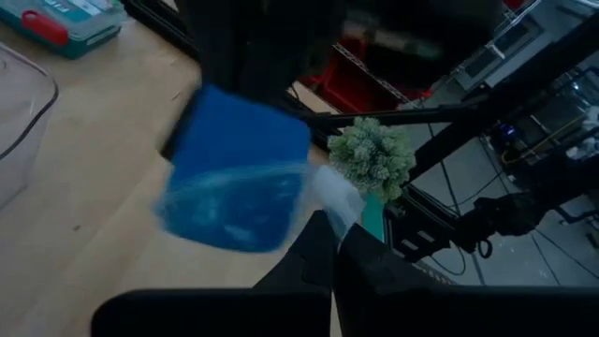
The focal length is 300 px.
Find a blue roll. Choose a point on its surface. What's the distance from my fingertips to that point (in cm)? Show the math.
Where the fingertips would meet: at (329, 224), depth ~ 11.0 cm
Blue roll: at (236, 168), depth ~ 11.4 cm
Forward = object depth - fingertip depth = 11.4 - 11.0 = 0.4 cm
Right of the fingertips ~ -3.5 cm
Down from the fingertips ~ -2.0 cm
Distance = sqrt(forward**2 + right**2 + down**2) = sqrt(0.4**2 + (-3.5)**2 + (-2.0)**2) = 4.1 cm
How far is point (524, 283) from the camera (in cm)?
271.3
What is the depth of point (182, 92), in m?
0.46
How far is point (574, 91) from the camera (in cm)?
384.7
